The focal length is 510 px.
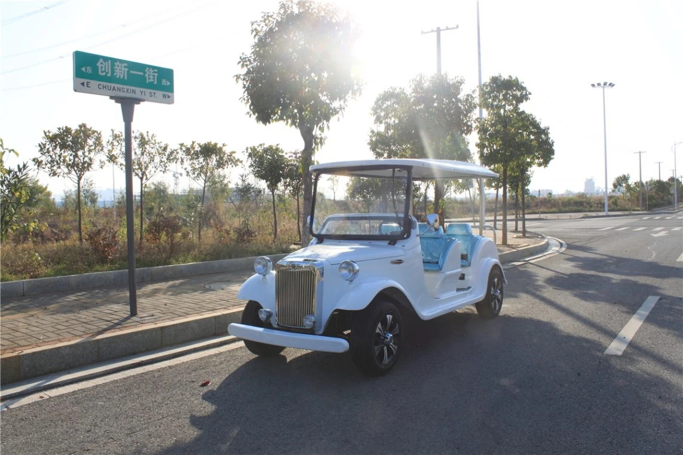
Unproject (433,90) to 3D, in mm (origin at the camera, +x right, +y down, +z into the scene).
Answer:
(2627, -3915, 14617)

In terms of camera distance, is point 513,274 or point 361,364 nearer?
point 361,364

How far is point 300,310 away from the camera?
492 centimetres

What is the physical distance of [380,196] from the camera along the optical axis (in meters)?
6.28

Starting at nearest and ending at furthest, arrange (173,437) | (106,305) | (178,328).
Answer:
1. (173,437)
2. (178,328)
3. (106,305)

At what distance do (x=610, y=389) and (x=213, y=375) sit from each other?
11.8 ft

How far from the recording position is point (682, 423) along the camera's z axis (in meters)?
3.73

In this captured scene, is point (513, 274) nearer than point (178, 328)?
No

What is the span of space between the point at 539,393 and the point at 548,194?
64051 millimetres

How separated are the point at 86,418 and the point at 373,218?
137 inches

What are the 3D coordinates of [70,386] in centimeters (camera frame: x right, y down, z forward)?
(-248, 145, 469)

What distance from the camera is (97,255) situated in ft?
32.1

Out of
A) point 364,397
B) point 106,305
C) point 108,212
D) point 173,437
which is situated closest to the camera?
point 173,437

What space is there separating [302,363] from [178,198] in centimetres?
1720

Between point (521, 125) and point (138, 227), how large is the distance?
11741mm

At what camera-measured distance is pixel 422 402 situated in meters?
4.21

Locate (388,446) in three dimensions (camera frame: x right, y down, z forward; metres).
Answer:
(0.32, 1.47, 3.44)

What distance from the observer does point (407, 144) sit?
49.0 feet

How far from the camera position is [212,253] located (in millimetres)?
11570

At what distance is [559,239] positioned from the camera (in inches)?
835

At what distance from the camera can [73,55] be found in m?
5.92

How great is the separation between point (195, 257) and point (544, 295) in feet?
23.3
